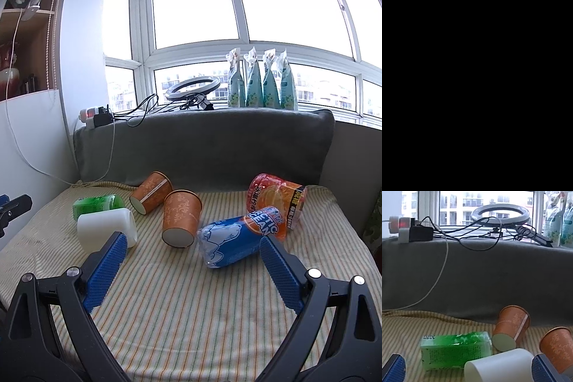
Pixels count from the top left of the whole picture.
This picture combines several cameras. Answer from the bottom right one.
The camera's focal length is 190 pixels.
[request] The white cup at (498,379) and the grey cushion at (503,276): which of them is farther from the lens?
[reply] The grey cushion
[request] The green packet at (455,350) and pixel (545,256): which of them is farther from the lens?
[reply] Pixel (545,256)
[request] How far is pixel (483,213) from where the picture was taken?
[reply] 83.0 cm
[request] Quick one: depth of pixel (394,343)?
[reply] 36.3 cm
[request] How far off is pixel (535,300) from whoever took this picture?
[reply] 50.2 cm
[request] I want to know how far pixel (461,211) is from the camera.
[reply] 120.0 cm
